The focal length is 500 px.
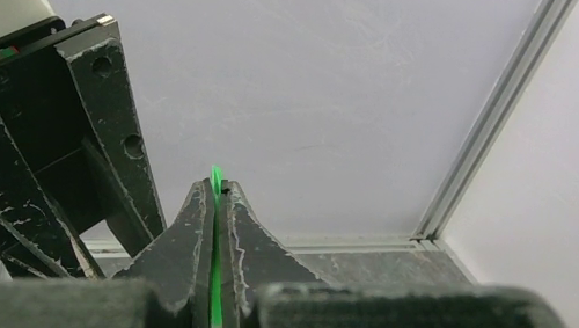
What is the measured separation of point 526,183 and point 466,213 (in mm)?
131

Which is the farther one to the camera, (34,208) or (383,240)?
(383,240)

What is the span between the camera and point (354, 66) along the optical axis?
0.733 metres

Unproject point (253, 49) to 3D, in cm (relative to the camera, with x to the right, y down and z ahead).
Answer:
(-5.0, -15.3, 66.0)

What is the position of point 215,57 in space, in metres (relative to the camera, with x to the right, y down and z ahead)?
(-0.098, -0.141, 0.648)

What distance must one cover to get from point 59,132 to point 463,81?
0.743 meters

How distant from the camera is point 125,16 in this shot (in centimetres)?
57.5

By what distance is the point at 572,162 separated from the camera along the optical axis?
0.770 meters

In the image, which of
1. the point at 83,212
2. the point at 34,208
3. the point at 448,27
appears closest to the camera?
the point at 34,208

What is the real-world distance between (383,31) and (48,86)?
610 millimetres

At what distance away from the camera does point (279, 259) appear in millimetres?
90

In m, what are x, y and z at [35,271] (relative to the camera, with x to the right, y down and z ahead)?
(-0.095, 0.041, 0.179)

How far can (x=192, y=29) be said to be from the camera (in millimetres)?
614

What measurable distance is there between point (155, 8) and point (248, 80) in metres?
0.164

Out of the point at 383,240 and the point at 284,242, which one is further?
the point at 383,240

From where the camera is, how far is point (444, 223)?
3.212 feet

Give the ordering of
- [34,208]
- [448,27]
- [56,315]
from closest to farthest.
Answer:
[56,315] < [34,208] < [448,27]

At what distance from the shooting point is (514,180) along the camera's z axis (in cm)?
85.3

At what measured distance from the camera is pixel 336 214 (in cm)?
90.3

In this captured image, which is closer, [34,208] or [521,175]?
[34,208]

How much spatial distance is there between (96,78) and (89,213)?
7.3 centimetres

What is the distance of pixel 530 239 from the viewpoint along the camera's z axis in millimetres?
826

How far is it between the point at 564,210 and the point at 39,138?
0.780 m
